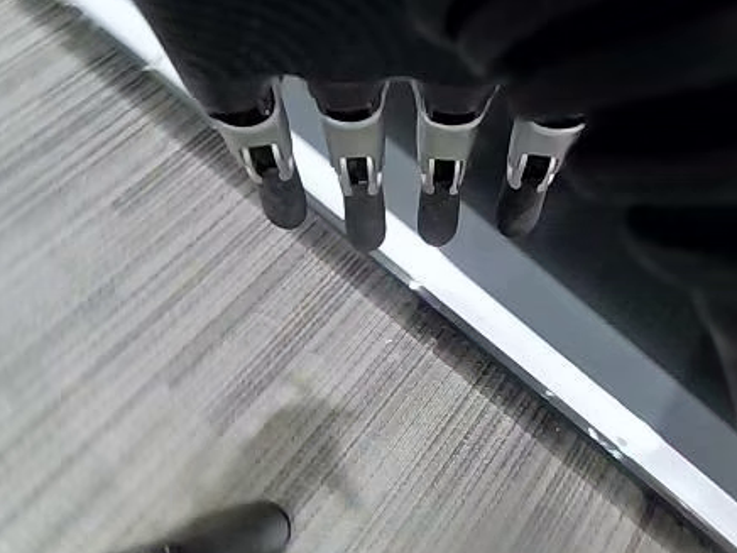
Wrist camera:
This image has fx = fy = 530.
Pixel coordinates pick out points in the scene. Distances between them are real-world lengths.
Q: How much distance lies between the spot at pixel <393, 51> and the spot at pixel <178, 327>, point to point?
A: 0.525 metres
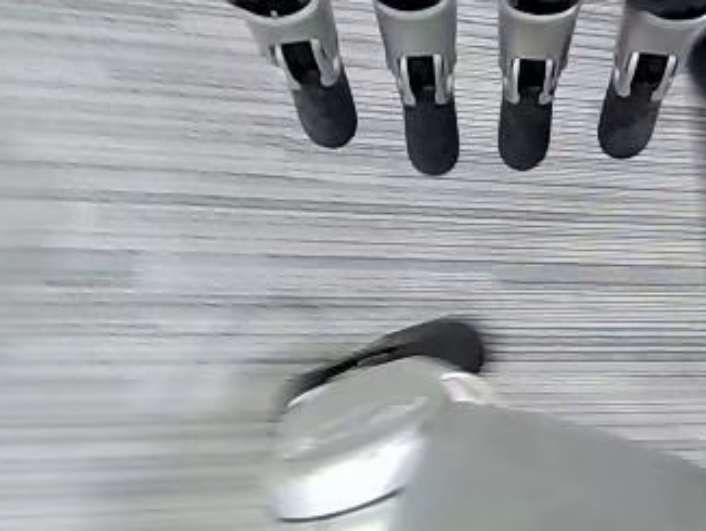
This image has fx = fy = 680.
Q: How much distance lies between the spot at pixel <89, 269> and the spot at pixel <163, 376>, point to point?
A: 0.097 metres
